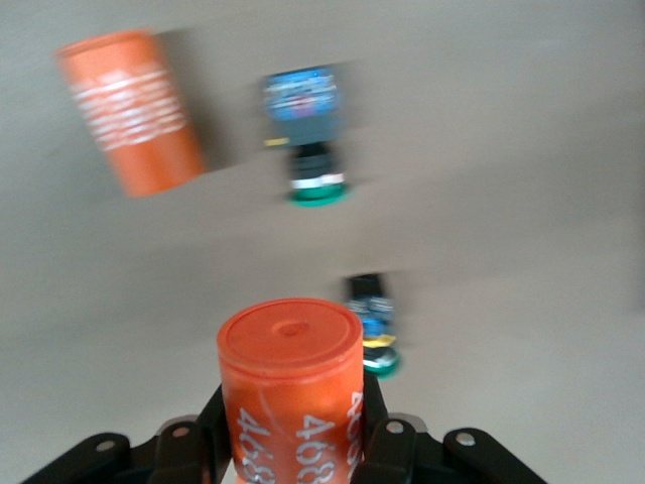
range to the spot at pixel (x=520, y=38) (cm): 23
more remote of the spot at pixel (x=183, y=377) and the spot at pixel (x=246, y=25): spot at pixel (x=183, y=377)
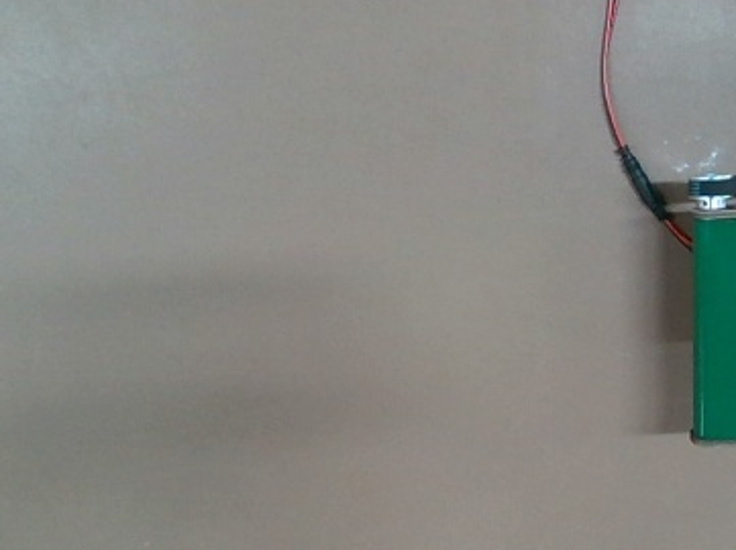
range to the spot at pixel (x=463, y=68) (cm): 54
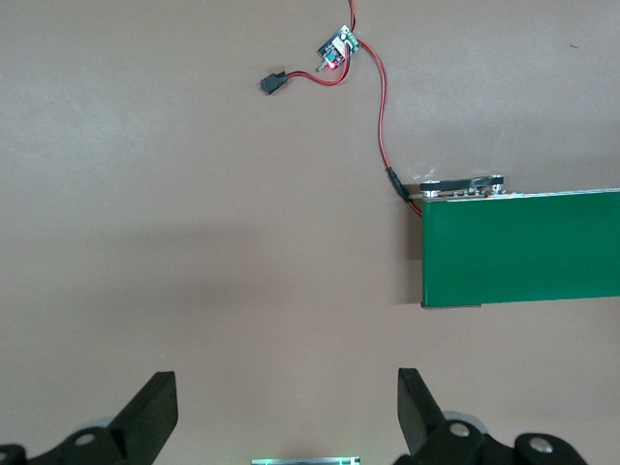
range to the spot at pixel (x=371, y=137) (cm): 55
